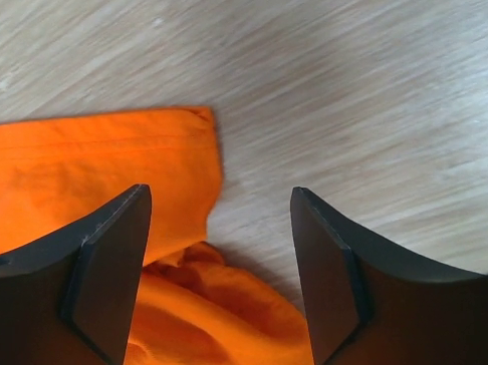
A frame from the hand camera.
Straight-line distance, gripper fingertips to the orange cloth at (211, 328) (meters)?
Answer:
0.071 m
